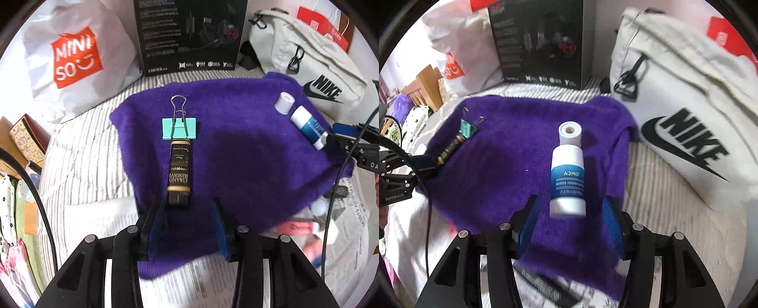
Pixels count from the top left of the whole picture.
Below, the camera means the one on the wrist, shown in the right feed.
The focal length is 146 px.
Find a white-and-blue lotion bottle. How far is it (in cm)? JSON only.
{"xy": [568, 175], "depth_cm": 14.0}
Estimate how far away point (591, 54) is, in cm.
26.7
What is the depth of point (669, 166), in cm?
18.9
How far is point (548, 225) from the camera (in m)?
0.147
